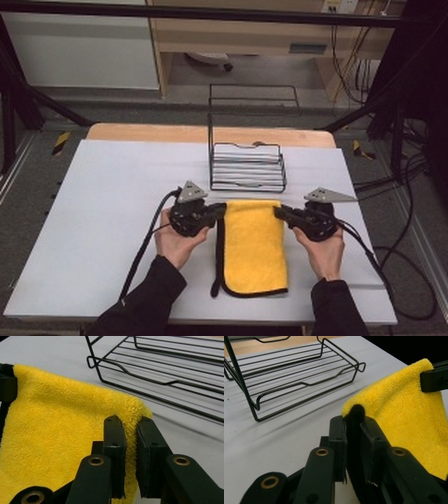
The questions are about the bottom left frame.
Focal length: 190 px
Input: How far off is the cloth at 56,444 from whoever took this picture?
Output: ~15.0 cm
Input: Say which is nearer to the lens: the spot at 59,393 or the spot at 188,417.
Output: the spot at 59,393
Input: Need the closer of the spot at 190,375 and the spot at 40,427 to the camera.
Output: the spot at 40,427
